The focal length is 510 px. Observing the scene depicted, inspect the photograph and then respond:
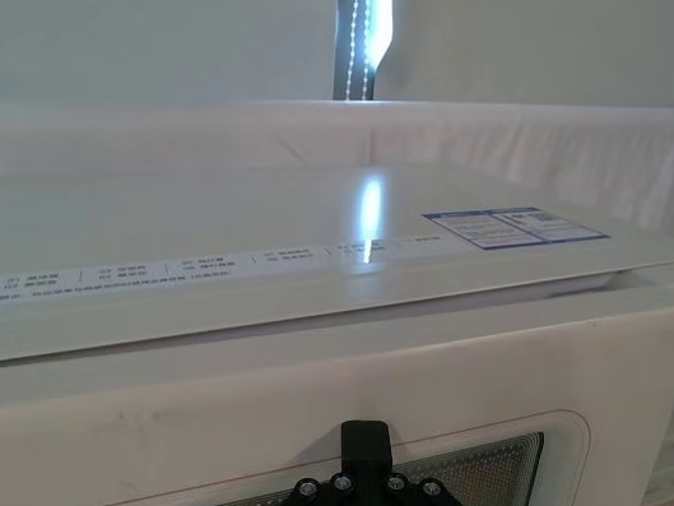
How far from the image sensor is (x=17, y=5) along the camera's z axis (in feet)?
1.776

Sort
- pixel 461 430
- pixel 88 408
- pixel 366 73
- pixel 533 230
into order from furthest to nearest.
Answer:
pixel 366 73, pixel 533 230, pixel 461 430, pixel 88 408

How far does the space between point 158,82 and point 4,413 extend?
55.9 centimetres

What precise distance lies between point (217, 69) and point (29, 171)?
31.8cm

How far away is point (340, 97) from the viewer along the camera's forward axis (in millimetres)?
739

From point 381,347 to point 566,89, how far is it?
88.6 centimetres

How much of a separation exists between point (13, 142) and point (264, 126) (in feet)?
0.676

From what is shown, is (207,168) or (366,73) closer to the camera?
(207,168)

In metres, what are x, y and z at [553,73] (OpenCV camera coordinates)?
(0.377, -0.313, 0.877)

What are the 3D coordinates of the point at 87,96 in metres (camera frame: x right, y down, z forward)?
(-0.298, -0.187, 0.598)

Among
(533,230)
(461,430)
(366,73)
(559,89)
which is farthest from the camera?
(559,89)

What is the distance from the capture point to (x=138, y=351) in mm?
167

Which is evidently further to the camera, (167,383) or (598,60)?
(598,60)

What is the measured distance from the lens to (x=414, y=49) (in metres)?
0.762

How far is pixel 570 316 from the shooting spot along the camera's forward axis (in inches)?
7.69

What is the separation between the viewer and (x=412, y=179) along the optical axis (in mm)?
439

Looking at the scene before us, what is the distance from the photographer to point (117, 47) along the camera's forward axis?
59.4cm

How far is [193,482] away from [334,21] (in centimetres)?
66.9

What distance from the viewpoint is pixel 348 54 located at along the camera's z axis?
725 millimetres

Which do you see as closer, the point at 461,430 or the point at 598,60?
the point at 461,430

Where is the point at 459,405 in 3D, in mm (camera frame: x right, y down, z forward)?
(45, 56, 185)

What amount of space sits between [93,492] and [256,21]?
24.57 inches

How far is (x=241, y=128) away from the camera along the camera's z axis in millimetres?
465
